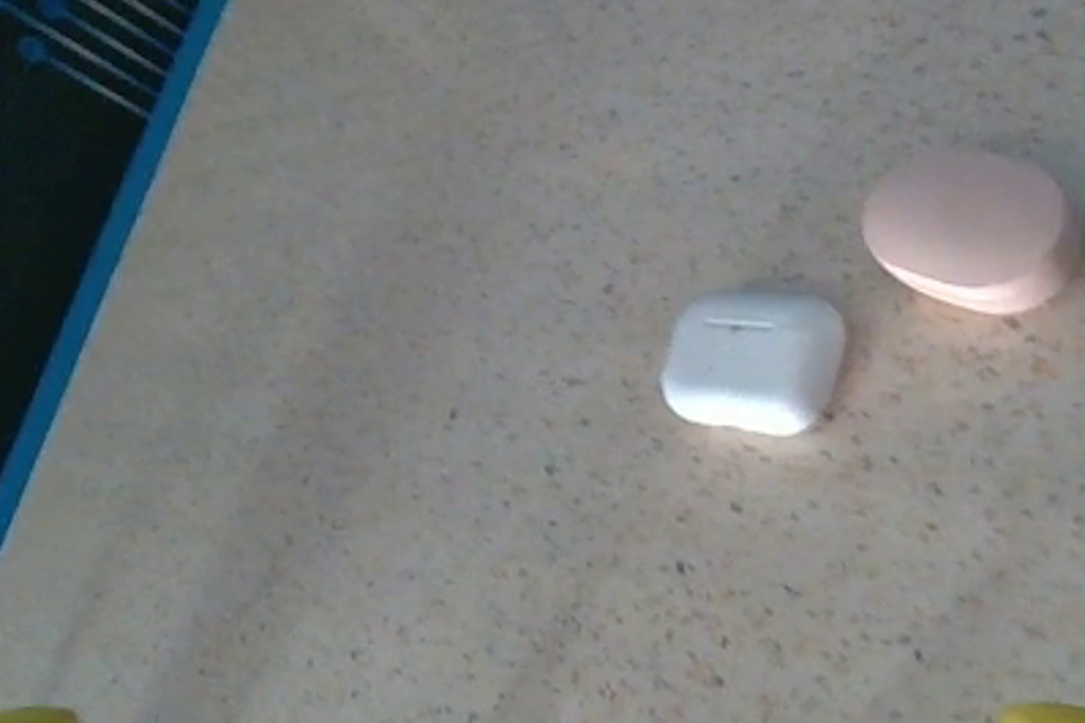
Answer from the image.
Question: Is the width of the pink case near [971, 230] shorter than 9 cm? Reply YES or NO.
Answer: YES

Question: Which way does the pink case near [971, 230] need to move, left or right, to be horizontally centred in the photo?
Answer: left

